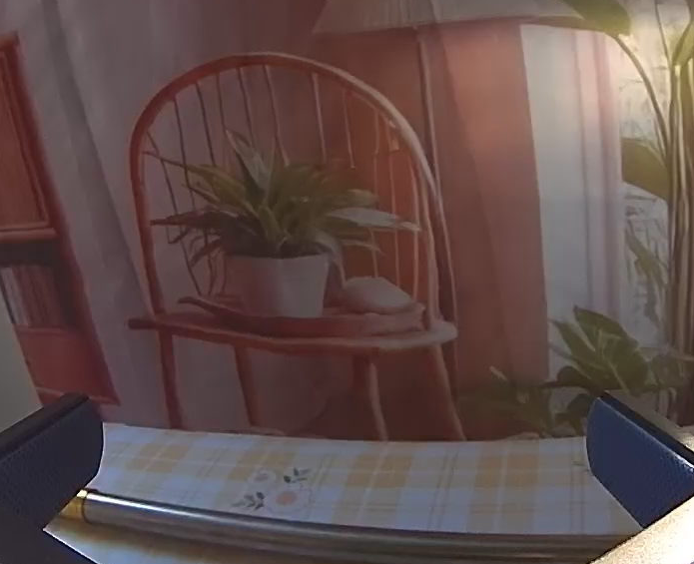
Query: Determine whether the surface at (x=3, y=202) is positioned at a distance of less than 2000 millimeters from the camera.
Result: yep
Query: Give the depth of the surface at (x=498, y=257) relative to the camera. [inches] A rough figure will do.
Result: approximately 33 inches
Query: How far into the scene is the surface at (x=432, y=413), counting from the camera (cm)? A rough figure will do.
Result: approximately 95 centimeters
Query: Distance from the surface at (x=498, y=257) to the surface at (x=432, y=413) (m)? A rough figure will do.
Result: approximately 0.24 meters
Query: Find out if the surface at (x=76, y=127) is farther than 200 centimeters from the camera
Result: nope
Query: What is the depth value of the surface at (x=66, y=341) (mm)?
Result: approximately 1109 millimeters
